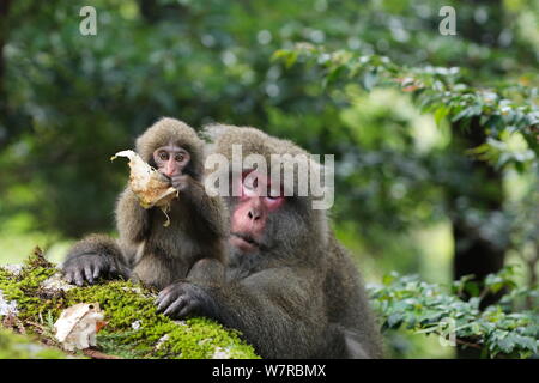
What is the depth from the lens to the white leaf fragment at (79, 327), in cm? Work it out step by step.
Edge pixels: (54, 322), (102, 322)
Real size across the view ≈ 26.7 cm
Size in pixels = 102 − 54 = 48 px
Focal length ≈ 710 px
Distance = focal length × real size ÷ size in pixels = 710 × 26.7 ÷ 48 = 394.9 cm
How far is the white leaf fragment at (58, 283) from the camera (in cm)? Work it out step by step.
Edge pixels: (41, 285), (75, 286)
Real size across the view ≈ 23.1 cm
Size in pixels = √((75 − 41)² + (286 − 285)²) = 34 px
Distance = focal length × real size ÷ size in pixels = 710 × 23.1 ÷ 34 = 482.4 cm
